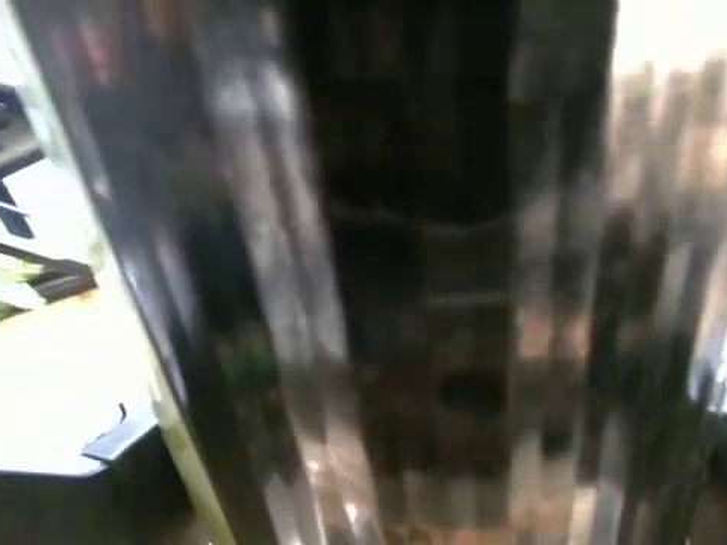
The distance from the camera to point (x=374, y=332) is 5.0 cm.
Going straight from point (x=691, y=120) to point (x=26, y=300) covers 81.0 cm.
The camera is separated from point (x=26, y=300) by 68.7 cm.
